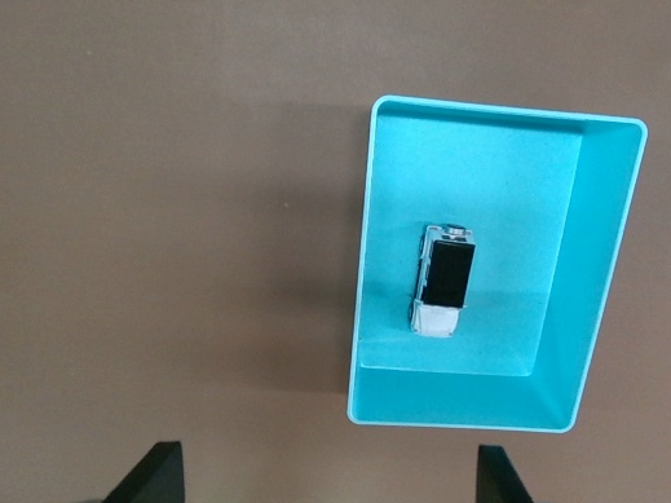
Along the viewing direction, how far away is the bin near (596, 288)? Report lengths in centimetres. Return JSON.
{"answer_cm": 47}
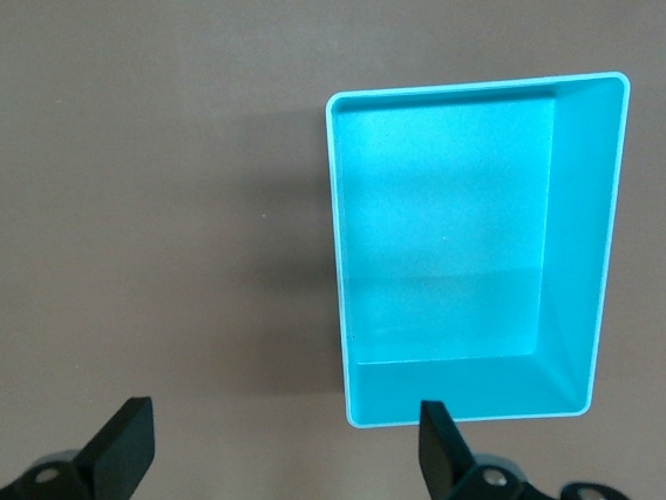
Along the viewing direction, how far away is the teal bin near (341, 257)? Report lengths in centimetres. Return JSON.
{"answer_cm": 42}
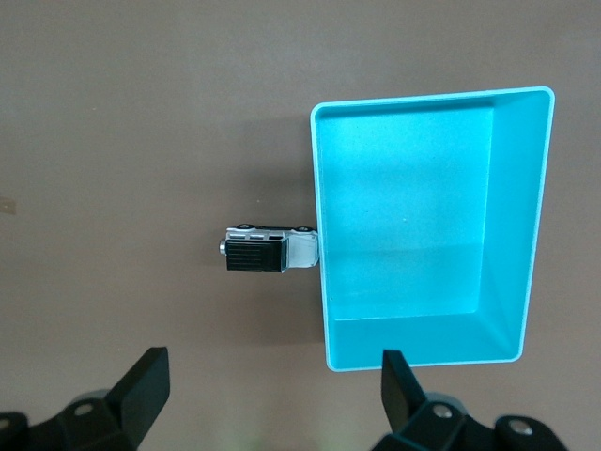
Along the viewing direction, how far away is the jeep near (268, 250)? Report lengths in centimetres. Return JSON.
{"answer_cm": 46}
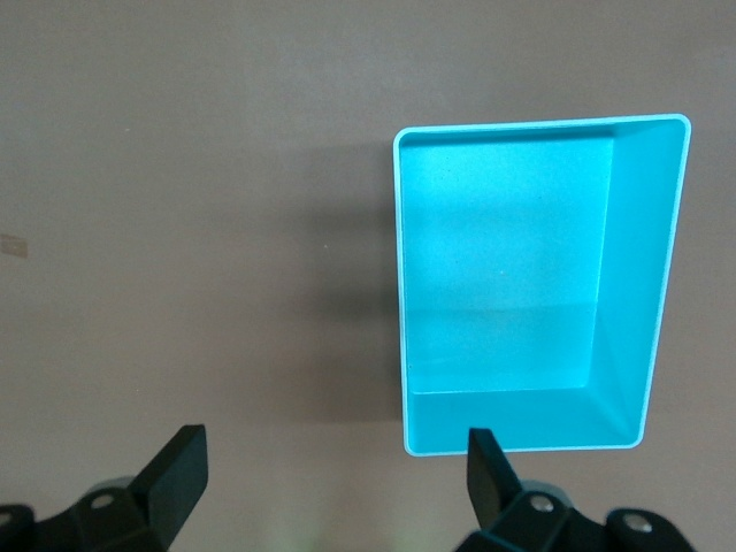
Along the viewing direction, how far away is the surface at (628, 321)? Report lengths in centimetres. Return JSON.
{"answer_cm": 45}
